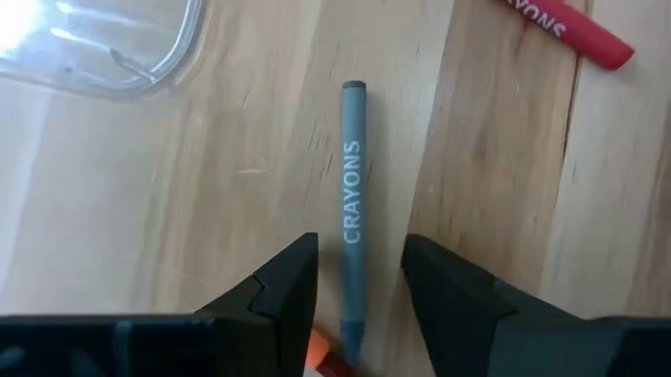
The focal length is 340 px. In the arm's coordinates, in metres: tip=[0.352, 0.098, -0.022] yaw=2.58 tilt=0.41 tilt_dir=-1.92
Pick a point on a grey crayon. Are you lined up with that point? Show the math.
Grey crayon: at (352, 214)
Spot straight below the gripper: (369, 250)
Gap right in the image ≈ -0.004 m
Gap up in the image ≈ 0.012 m
Image right, in the arm's axes = (cos(yaw), sin(yaw)) = (cos(2.58), sin(2.58)) = (-0.846, 0.533)
Image up, in the arm's axes = (-sin(yaw), cos(yaw)) = (-0.533, -0.846)
Move = gap right * image right + gap up * image up = -0.004 * (-0.846, 0.533) + 0.012 * (-0.533, -0.846) = (-0.003, -0.012) m
New position = tip + move = (0.352, 0.098) + (-0.003, -0.012) = (0.349, 0.086) m
Length of the move = sqrt((-0.003)^2 + (-0.012)^2) = 0.012 m
Lined up (within 0.02 m)? 0.012 < 0.02, so yes
